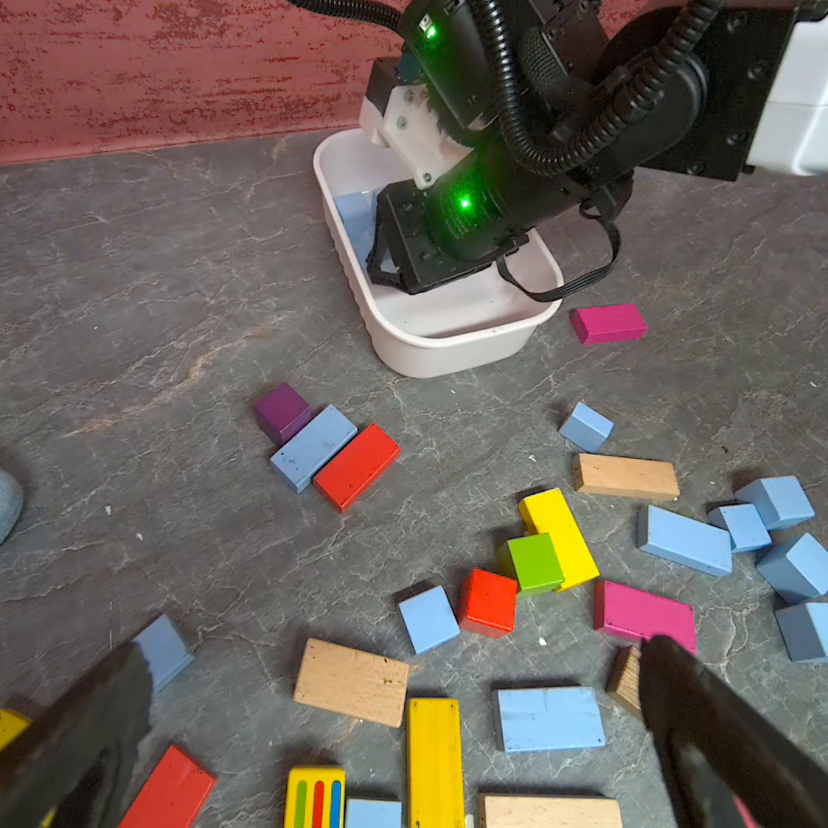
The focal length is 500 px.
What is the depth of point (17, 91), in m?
0.466
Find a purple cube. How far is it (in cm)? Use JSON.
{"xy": [284, 411], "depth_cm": 35.3}
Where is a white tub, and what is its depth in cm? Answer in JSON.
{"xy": [461, 310], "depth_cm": 45.5}
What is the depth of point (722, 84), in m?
0.188
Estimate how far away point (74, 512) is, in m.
0.331
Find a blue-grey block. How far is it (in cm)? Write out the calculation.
Location: (673, 537)
Opposite edges: (638, 524), (732, 557)
Size in pixels = √((732 - 638)² + (557 - 524)²) = 100 px
Physical size ≈ 6.7 cm
Distance from the camera = focal length · physical size / size in pixels = 500 · 6.7 / 100 = 33.5 cm
